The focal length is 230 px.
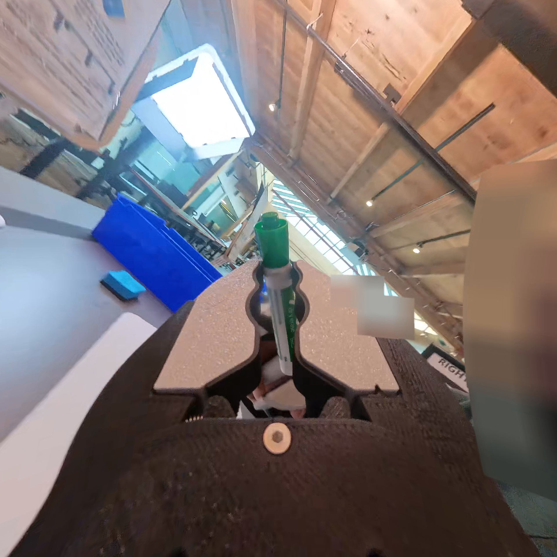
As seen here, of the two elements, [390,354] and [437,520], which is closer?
[437,520]

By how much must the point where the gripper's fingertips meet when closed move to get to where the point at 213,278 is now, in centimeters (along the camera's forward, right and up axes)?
(54.2, -19.0, -1.0)

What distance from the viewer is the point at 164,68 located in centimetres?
57.5

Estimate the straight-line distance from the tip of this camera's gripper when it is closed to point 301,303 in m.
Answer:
0.050

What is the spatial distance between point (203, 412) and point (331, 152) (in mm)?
4929

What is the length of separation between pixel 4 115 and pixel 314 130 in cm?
473.0

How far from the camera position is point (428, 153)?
235.7 centimetres

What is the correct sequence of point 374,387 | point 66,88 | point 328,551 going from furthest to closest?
point 66,88
point 374,387
point 328,551

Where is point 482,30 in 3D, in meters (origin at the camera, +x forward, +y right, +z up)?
(1.814, 1.587, 1.929)

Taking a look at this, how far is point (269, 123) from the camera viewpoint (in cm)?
486.7

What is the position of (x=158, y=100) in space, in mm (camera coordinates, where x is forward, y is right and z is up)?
(660, -338, 503)

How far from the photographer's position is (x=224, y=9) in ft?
10.750

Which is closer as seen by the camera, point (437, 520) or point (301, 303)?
point (437, 520)

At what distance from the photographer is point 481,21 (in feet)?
3.323

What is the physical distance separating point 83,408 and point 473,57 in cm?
319.0

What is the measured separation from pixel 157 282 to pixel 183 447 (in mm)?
492

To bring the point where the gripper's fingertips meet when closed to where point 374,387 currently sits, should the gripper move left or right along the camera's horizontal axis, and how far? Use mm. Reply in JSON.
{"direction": "right", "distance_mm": 27}

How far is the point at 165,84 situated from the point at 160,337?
0.695 meters

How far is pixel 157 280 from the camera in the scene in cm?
48.3

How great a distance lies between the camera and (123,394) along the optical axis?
62 mm

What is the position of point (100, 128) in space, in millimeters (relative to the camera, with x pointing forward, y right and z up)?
(343, -261, 221)

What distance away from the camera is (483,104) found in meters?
2.139

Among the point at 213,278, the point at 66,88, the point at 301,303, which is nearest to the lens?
the point at 301,303

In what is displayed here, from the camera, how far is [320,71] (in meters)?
3.170

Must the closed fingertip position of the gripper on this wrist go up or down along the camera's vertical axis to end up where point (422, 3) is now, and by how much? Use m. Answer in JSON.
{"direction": "up", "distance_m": 2.264}

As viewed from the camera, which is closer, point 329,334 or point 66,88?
point 329,334

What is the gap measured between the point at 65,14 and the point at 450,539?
467 millimetres
